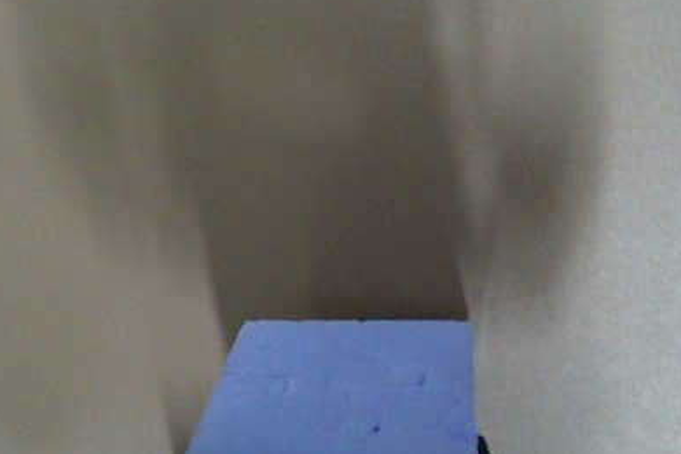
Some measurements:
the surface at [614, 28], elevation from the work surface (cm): 0.0
